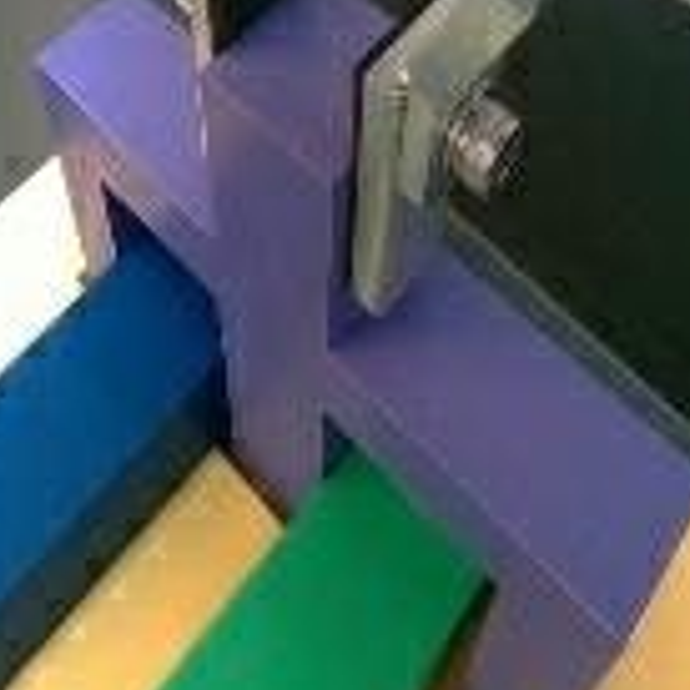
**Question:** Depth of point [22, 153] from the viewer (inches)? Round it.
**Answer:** The camera is 13 inches from point [22, 153].

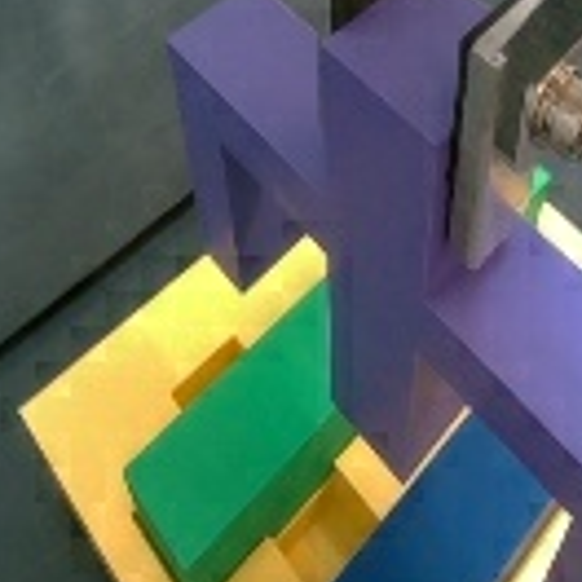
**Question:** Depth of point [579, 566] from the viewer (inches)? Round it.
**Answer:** The camera is 6 inches from point [579, 566].

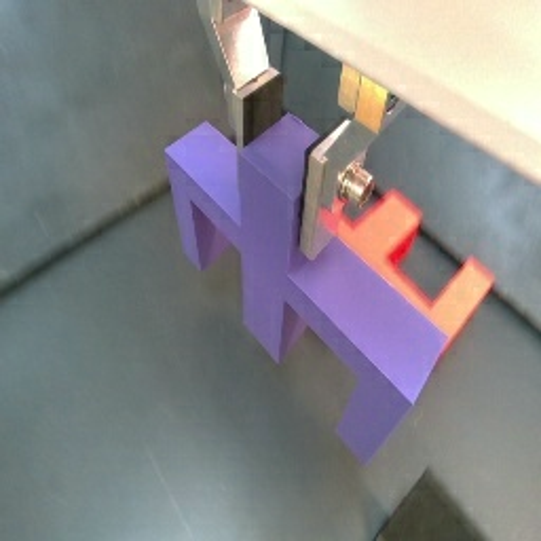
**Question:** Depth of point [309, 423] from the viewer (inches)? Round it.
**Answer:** The camera is 9 inches from point [309, 423].

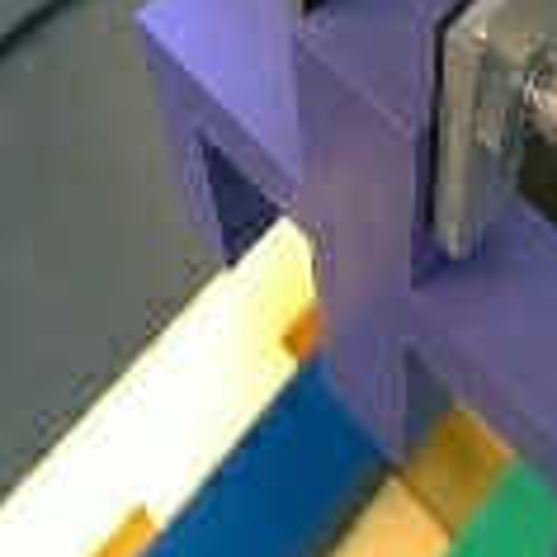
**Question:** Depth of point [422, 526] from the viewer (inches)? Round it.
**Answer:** The camera is 10 inches from point [422, 526].

